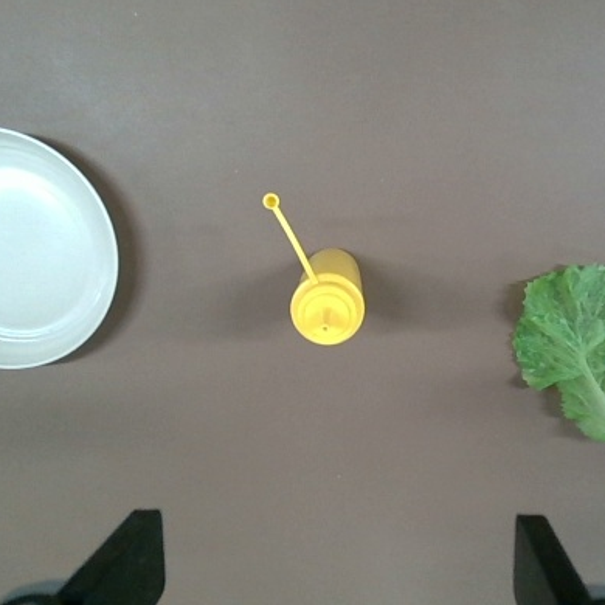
Suppose a straight sweep across the picture passes the green lettuce leaf and then the yellow squeeze bottle at (x=326, y=306). Does it end on the right or left side?
left
Scanning the photo from the right edge inward, does the green lettuce leaf show up earlier than the yellow squeeze bottle at (x=326, y=306)?
yes
